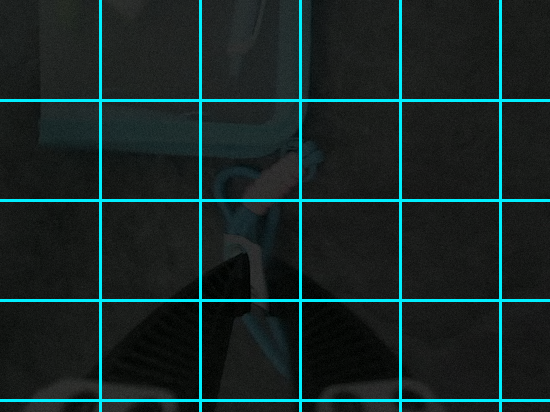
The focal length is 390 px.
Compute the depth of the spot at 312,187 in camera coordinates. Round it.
~0.21 m
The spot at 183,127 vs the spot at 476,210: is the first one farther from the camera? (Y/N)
N
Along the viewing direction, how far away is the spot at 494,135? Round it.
~0.21 m
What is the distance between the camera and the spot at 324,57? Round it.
~0.20 m
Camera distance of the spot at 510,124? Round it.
~0.21 m
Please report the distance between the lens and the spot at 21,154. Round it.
~0.20 m
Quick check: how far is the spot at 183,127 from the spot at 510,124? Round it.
~0.17 m
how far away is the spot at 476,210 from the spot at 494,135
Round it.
~0.04 m
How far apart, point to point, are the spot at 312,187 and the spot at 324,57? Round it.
~0.07 m
